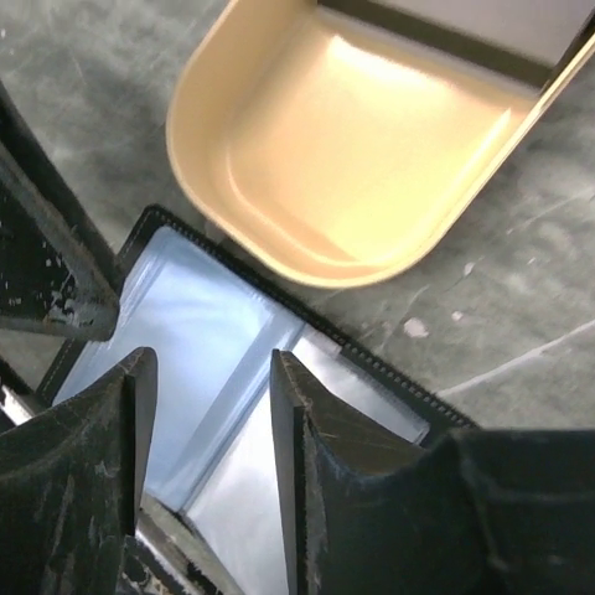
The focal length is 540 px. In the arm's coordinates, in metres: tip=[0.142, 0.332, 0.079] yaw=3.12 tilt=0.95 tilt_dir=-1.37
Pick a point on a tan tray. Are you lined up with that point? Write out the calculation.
Tan tray: at (345, 130)
Spot straight below the gripper: (272, 348)
Error right in the image ≈ 0.030 m
Error up in the image ≈ 0.085 m
Image right, in the arm's axes = (cos(yaw), sin(yaw)) = (cos(3.12), sin(3.12)) = (-1.000, 0.022)
Image up, in the arm's axes = (-sin(yaw), cos(yaw)) = (-0.022, -1.000)
Move = error right * image right + error up * image up = 0.030 * (-1.000, 0.022) + 0.085 * (-0.022, -1.000) = (-0.032, -0.084) m
Goal = tip + move = (0.142, 0.332) + (-0.032, -0.084) = (0.110, 0.248) m
Length of the move = sqrt((-0.032)^2 + (-0.084)^2) = 0.090 m
Lined up (within 0.02 m)? 0.090 >= 0.02, so no
